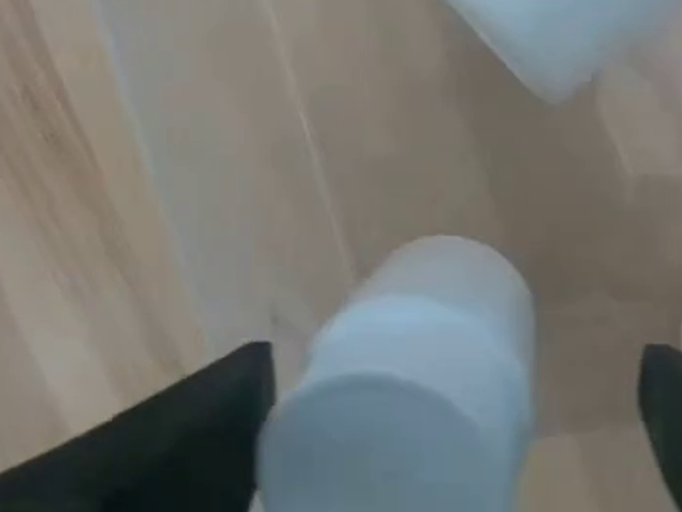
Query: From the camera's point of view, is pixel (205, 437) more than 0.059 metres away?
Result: Yes.
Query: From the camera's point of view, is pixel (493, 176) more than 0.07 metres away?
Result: Yes.
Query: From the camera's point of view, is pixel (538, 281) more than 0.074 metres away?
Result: Yes.
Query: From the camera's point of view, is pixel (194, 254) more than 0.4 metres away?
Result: No.
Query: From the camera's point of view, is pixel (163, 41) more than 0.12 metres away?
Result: Yes.
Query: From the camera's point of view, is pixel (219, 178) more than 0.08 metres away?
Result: Yes.
